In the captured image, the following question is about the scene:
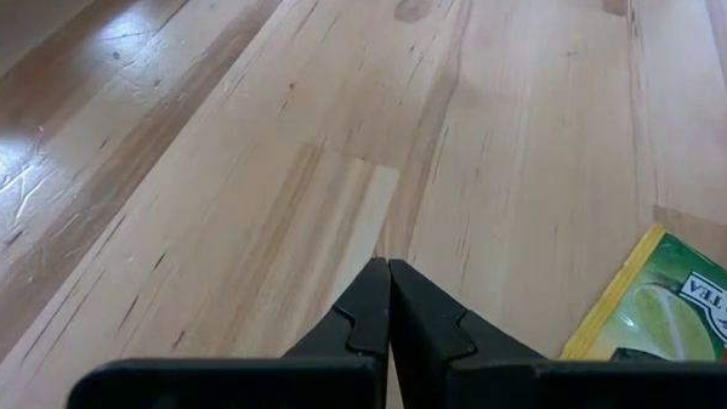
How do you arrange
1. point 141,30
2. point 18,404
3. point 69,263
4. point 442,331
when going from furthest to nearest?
point 141,30 > point 69,263 > point 18,404 > point 442,331

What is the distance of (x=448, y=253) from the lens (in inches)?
5.20

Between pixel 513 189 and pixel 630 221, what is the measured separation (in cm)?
4.2

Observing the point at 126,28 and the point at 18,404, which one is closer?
the point at 18,404

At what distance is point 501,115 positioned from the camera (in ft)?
0.547

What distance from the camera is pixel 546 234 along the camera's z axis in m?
0.137

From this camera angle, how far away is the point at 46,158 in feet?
0.473

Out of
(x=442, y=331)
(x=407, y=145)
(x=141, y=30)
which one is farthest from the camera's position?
(x=141, y=30)

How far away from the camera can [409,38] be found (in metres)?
0.191

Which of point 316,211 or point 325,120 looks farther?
point 325,120

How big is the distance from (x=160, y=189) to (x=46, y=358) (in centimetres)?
6.1

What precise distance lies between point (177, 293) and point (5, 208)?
72 mm

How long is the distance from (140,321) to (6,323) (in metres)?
0.039

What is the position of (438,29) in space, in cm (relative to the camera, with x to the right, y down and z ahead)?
(3.7, -8.6, 19.6)

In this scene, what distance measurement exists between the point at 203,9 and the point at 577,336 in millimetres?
215

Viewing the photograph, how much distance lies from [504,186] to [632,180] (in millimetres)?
51

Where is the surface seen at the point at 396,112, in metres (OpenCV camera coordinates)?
(0.014, -0.038, 0.165)

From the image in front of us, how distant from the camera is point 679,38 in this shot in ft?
0.660

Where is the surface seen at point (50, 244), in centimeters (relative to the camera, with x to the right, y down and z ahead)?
(-10.3, 1.3, 12.6)

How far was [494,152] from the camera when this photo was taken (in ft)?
0.512

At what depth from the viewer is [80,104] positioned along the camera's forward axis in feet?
0.522

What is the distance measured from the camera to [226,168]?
5.74 inches

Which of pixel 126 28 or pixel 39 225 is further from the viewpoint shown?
pixel 126 28
